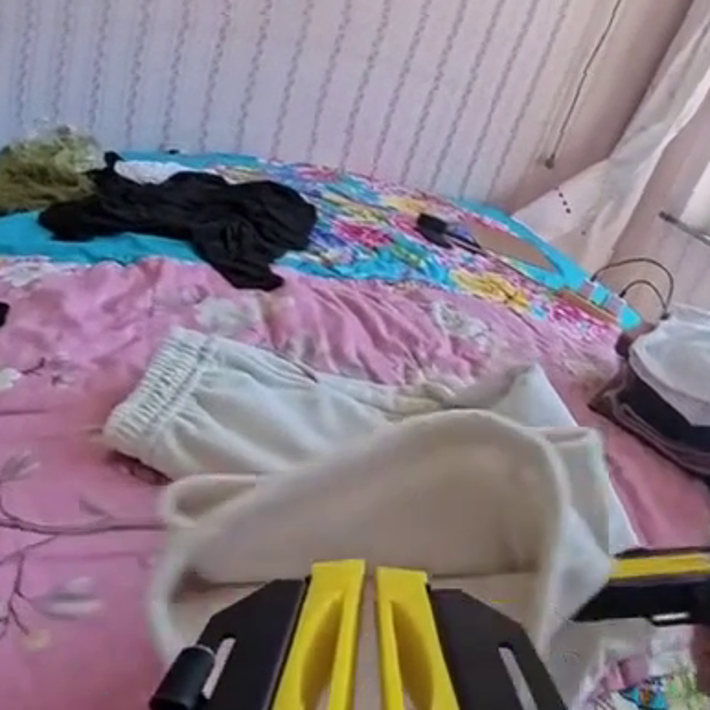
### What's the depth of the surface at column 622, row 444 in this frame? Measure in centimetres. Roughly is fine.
80 cm

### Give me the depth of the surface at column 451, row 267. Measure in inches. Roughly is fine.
53 in

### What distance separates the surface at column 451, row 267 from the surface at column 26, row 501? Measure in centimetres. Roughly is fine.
114 cm

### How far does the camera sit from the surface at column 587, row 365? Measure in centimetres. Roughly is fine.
103 cm

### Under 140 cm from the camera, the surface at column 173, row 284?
Yes

